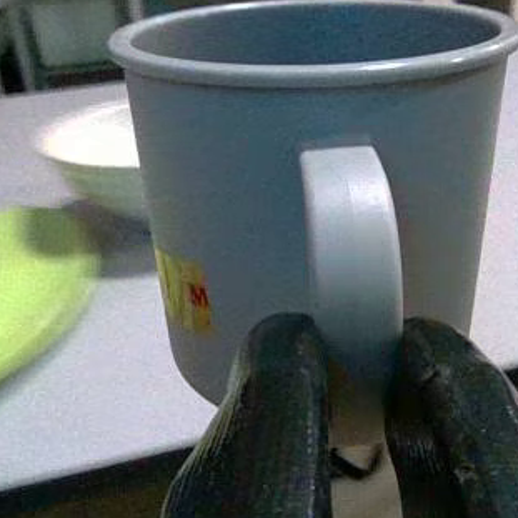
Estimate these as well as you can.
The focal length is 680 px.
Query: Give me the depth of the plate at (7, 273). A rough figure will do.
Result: 37 centimeters
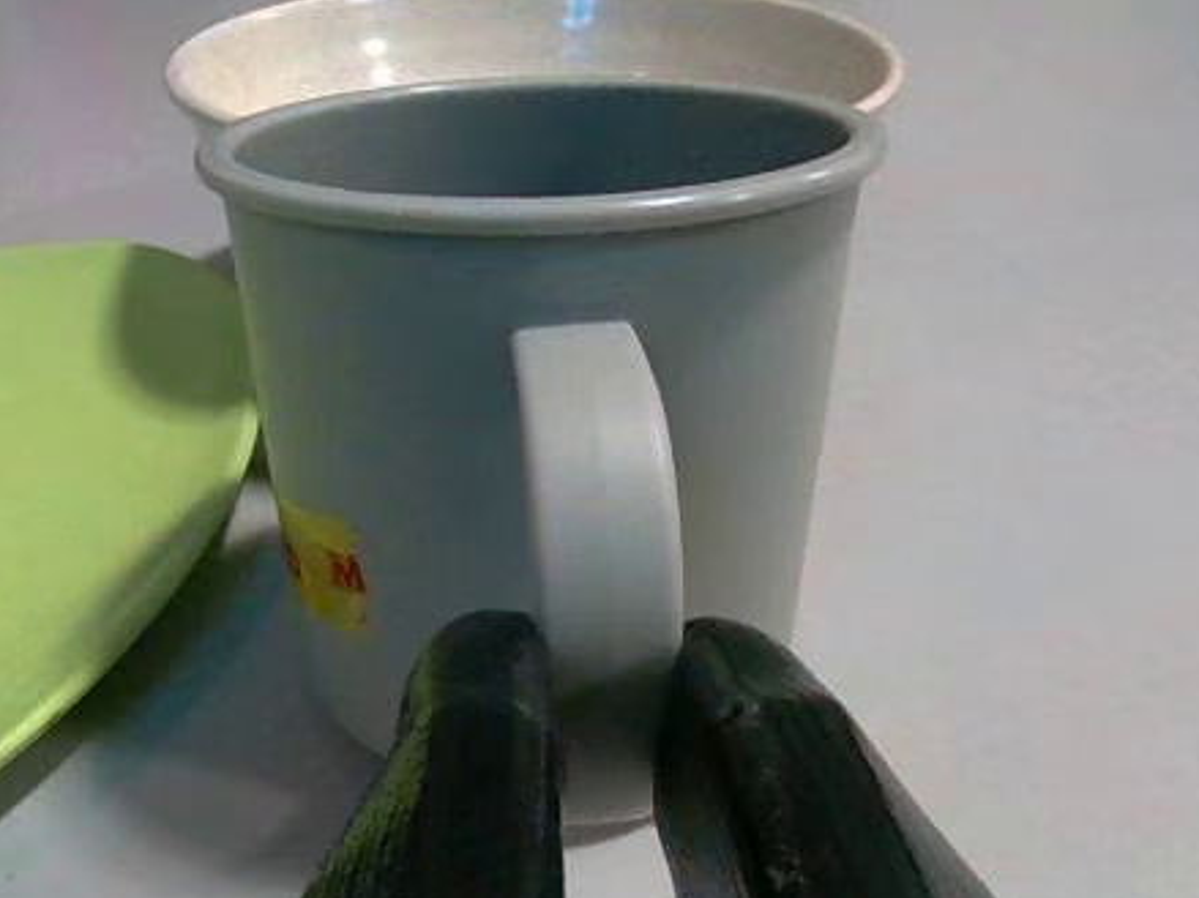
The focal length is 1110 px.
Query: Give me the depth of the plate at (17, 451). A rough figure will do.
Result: 22 centimeters
